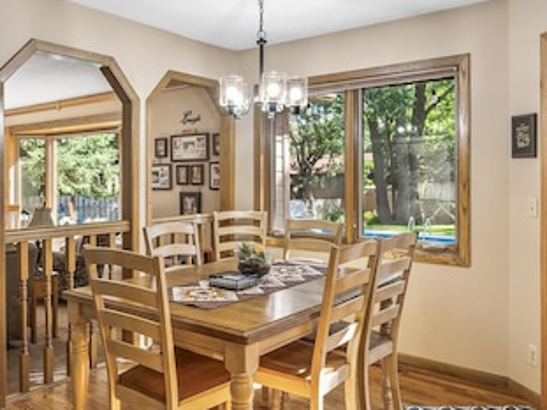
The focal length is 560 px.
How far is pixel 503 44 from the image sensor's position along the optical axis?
380cm

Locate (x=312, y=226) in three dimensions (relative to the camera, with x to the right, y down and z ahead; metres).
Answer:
(0.24, 0.14, 3.95)

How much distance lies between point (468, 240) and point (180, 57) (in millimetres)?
2507

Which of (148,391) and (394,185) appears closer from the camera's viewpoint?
(148,391)

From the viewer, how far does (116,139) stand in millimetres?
7721

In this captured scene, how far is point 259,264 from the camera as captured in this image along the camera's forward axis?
10.0 feet

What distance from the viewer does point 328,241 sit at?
14.9 feet

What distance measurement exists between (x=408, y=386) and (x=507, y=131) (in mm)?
1743

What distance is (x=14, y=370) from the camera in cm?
369

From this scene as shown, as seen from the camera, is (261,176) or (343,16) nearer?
(343,16)

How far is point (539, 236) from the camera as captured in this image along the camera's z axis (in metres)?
3.57

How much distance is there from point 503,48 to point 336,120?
1.30 meters

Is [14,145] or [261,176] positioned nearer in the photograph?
[261,176]

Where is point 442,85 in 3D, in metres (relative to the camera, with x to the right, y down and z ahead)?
(1.16, -0.86, 4.15)

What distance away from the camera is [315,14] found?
395 centimetres

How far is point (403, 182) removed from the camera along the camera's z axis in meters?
4.35

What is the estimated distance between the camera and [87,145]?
8.10m

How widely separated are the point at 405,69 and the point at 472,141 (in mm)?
690

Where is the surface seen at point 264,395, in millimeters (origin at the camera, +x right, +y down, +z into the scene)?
(-74, 1132, 3447)

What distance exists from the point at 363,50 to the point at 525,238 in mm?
1734

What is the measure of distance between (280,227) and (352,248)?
2527mm

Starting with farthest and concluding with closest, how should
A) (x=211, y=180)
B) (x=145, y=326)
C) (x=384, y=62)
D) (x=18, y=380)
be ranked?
(x=211, y=180), (x=384, y=62), (x=18, y=380), (x=145, y=326)

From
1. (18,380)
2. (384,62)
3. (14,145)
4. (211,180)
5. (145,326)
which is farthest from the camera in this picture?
(14,145)
